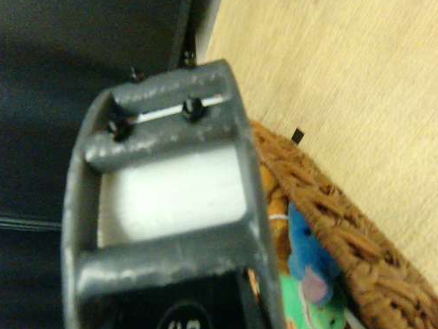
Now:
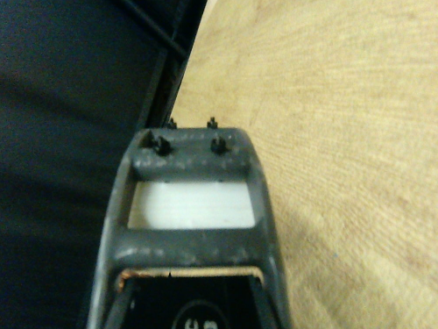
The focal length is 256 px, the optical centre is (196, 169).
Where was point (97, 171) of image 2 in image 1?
[152, 27]
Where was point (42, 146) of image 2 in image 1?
out of view
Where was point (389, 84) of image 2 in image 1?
out of view
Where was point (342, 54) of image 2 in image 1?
out of view
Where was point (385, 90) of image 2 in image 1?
out of view
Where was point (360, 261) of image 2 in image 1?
out of view
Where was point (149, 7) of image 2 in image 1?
out of view
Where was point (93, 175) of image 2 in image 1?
[147, 32]
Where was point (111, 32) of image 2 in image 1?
out of view
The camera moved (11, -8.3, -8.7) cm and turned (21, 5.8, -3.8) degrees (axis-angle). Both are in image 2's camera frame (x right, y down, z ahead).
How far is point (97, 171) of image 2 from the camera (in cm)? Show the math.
In image 1: (152, 27)
Lens distortion: small
With the camera's turn undone = (152, 27) rotated by (-21, -5.8, 3.8) degrees = (137, 128)
Shift in y = 128 - 171 = -43 px
Pixels from centre = 128 - 169 = -41 px
Depth = (focal length * move down - pixels from centre * move ahead) / shift = (256 * (-8.3) - (-41) * (-8.7)) / (-43) = (-2124.8 - 356.7) / (-43) = -2481.5 / (-43) = 57.7 cm
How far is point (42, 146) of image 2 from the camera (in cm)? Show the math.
In image 1: out of view, so can't triangulate
Depth ~ 52.7 cm
